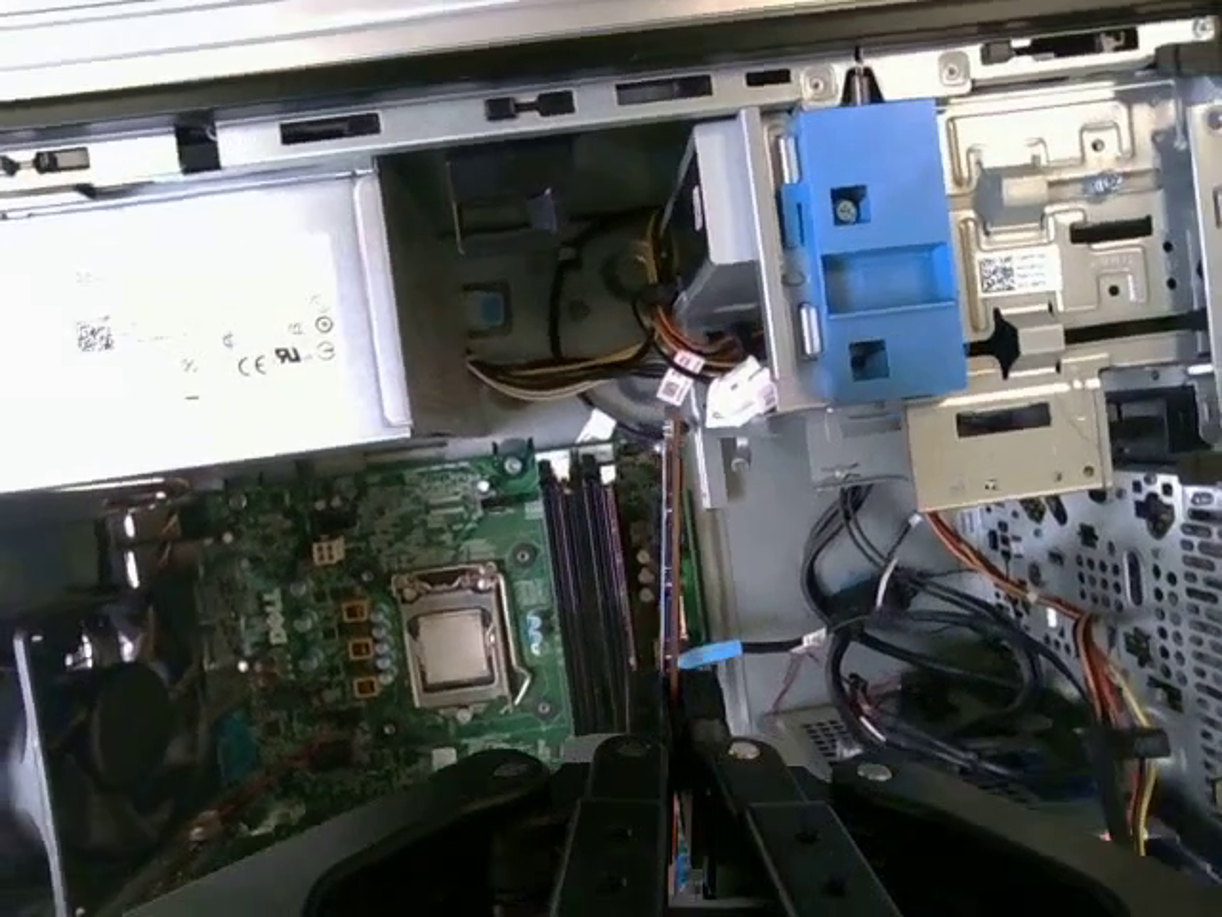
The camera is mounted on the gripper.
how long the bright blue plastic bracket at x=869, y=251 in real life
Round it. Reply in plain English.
Best guess, 0.08 m.

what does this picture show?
A black gripper holding a thin part over the inside of an open Dell desktop computer.

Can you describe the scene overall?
An opened desktop computer case seen from above, with a silver metal box bearing certification marks at upper left and a green Dell motherboard below it. A blue plastic piece sits on the metal drive cage at upper right, and loose cables run along the right side of the case. A black gripper comes in from the bottom, holding a thin, narrow part between its jaws.

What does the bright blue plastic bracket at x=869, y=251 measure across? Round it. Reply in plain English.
roughly 0.04 m

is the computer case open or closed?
It's open, with the insides exposed.

